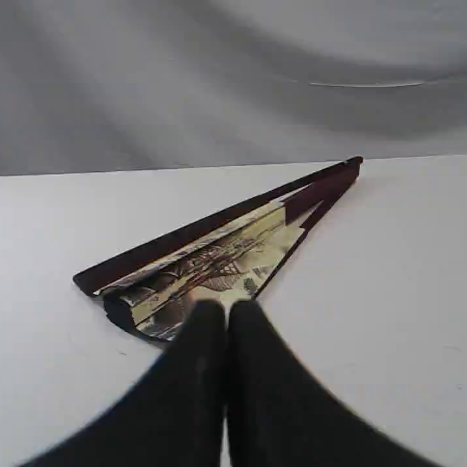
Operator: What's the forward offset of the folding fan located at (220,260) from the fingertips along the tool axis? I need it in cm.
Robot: 34 cm.
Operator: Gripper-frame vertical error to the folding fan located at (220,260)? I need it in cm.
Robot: Down 14 cm.
